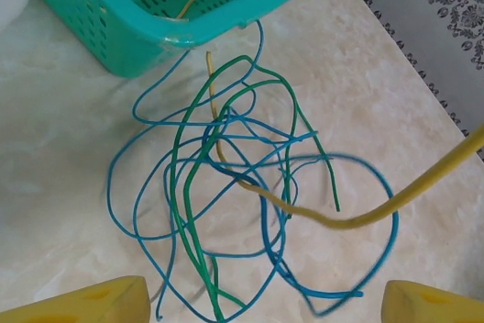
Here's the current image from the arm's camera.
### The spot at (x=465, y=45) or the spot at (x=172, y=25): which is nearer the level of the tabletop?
spot at (x=465, y=45)

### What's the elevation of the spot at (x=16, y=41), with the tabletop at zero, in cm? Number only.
0

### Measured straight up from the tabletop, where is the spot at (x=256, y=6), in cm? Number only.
11

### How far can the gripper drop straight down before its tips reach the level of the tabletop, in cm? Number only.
16

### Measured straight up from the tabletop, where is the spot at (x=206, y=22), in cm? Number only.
11

